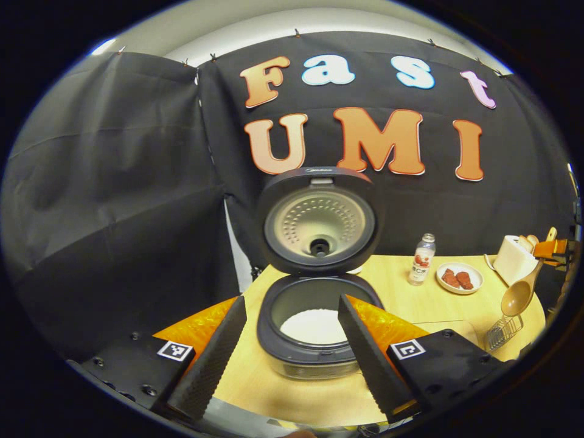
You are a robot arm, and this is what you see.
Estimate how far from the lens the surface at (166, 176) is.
68 cm
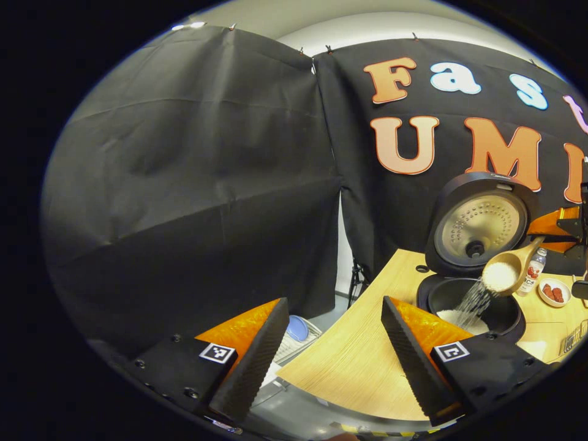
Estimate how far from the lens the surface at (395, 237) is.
93 cm
